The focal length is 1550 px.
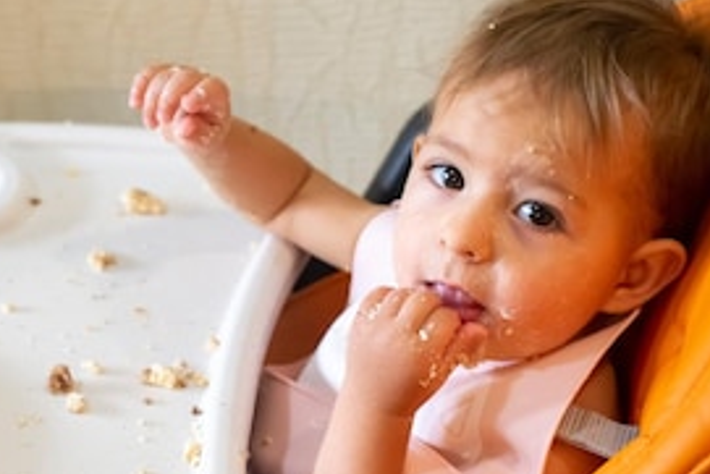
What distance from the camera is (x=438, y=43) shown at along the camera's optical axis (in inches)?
42.5

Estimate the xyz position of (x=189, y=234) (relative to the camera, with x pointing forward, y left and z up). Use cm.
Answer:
(91, 10, 0)

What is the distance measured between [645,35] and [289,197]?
0.24m

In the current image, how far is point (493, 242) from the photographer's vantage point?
2.51 ft

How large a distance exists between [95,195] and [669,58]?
355mm

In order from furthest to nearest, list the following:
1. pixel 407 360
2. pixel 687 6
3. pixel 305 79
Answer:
pixel 305 79, pixel 687 6, pixel 407 360

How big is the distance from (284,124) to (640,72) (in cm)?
40

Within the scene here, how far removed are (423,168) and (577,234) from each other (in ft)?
0.30

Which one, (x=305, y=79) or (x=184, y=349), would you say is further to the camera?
(x=305, y=79)

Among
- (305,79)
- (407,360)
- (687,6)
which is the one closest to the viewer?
(407,360)

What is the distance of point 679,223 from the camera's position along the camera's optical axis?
2.65 ft

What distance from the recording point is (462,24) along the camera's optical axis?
3.51 feet

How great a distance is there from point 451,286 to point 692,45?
0.56 feet

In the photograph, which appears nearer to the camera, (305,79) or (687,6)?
(687,6)

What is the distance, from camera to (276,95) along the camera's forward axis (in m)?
1.11

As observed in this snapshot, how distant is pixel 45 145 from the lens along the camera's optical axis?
97 centimetres

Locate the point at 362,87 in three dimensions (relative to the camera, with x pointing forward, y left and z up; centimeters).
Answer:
(110, 0, 11)

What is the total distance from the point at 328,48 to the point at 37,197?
0.85 ft

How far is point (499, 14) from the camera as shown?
2.71 feet

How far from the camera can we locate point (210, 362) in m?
0.81

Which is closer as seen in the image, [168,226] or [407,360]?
[407,360]

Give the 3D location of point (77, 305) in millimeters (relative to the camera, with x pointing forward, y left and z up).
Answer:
(845, 153, -37)

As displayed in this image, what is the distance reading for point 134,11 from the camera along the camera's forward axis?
1.08 m
